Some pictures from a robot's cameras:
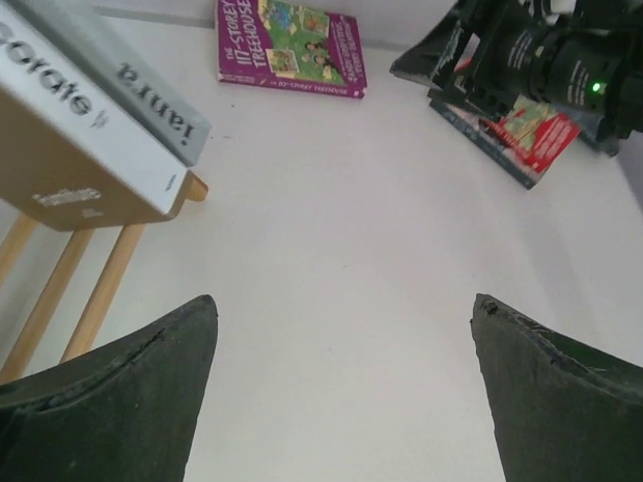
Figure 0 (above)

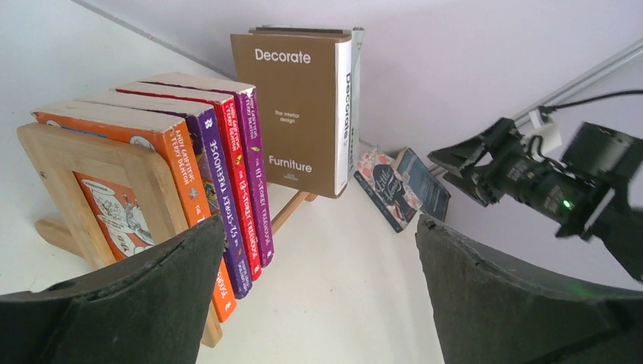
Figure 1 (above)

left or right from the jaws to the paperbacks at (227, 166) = Left
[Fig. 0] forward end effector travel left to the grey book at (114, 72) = 19.4cm
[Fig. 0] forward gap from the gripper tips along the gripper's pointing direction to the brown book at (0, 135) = 14.6cm
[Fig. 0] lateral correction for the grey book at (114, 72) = Left
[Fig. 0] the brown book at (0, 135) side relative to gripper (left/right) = Left
